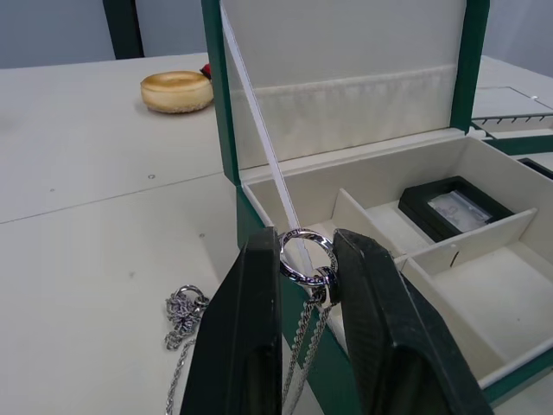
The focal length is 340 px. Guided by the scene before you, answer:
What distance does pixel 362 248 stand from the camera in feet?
0.269

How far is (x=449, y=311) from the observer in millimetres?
193

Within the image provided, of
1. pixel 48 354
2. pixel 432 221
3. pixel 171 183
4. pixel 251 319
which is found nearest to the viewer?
pixel 251 319

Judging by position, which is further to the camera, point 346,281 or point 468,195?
point 468,195

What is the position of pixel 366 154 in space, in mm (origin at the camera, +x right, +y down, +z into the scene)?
(72, -42, 269)

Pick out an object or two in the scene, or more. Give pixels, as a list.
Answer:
- chain (304, 253)

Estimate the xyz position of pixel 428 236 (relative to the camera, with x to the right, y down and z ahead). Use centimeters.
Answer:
(12.6, 2.4, 28.0)

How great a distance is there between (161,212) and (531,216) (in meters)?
0.301

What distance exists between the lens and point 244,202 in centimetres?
22.3

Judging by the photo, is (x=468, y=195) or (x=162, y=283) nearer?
(x=162, y=283)

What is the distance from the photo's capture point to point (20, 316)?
215 millimetres

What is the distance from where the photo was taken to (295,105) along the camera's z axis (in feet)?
0.802

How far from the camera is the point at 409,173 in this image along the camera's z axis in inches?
11.51

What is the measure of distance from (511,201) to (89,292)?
13.01 inches

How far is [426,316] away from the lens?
0.065 meters

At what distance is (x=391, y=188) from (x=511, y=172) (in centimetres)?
9.4

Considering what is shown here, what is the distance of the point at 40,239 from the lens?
0.264 metres

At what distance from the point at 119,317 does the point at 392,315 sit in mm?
202
